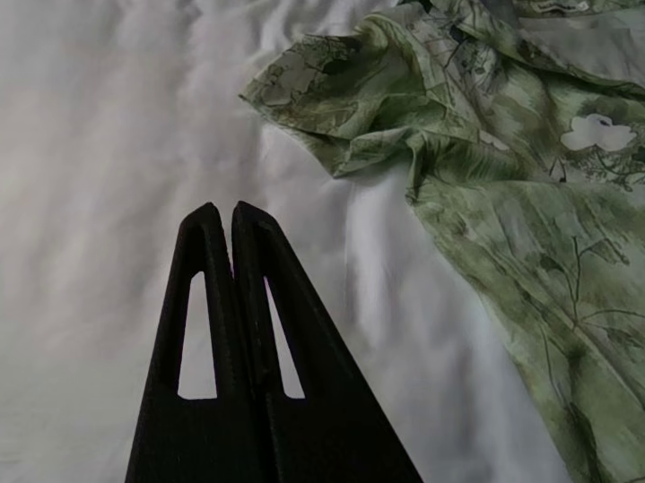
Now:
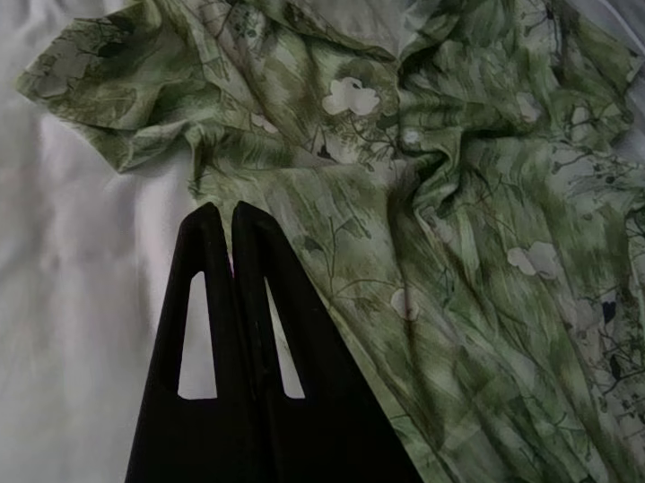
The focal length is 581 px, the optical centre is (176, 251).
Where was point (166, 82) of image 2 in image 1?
[389, 95]
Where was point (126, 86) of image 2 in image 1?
[347, 101]
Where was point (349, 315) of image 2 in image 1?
[602, 345]
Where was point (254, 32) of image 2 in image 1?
[482, 69]
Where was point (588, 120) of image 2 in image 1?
out of view
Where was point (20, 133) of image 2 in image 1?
[242, 135]
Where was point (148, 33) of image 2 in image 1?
[374, 53]
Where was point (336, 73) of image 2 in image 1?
[579, 110]
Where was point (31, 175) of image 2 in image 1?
[249, 168]
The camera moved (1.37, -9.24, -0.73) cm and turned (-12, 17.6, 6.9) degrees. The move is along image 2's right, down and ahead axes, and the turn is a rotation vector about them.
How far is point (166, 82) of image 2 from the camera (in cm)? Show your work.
In image 1: (389, 95)
Lens distortion: small
With the camera's turn undone = (389, 95) rotated by (12, -17.6, -6.9) degrees = (183, -47)
Parallax in y = -47 - 82 = -129 px
Pixels from centre = -47 - 251 = -298 px
Depth = (focal length * move down - pixels from centre * move ahead) / parallax = (581 * (-9.24) - (-298) * (-0.73)) / (-129) = (-5368.44 - 217.54) / (-129) = -5585.98 / (-129) = 43.3 cm
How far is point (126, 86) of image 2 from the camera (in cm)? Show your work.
In image 1: (347, 101)
Lens distortion: small
With the camera's turn undone = (347, 101) rotated by (12, -17.6, -6.9) degrees = (142, -40)
Parallax in y = -40 - 86 = -126 px
Pixels from centre = -40 - 251 = -291 px
Depth = (focal length * move down - pixels from centre * move ahead) / parallax = (581 * (-9.24) - (-291) * (-0.73)) / (-126) = (-5368.44 - 212.43) / (-126) = -5580.87 / (-126) = 44.3 cm
